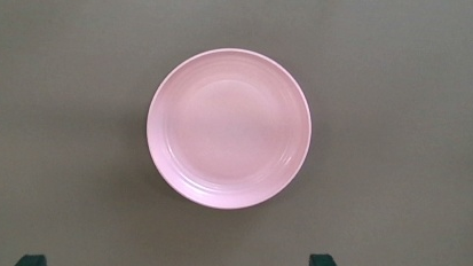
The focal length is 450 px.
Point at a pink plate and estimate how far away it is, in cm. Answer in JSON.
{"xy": [228, 115], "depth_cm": 55.6}
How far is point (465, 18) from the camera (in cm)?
54.0
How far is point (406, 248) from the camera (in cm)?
58.4
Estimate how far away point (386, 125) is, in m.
0.56
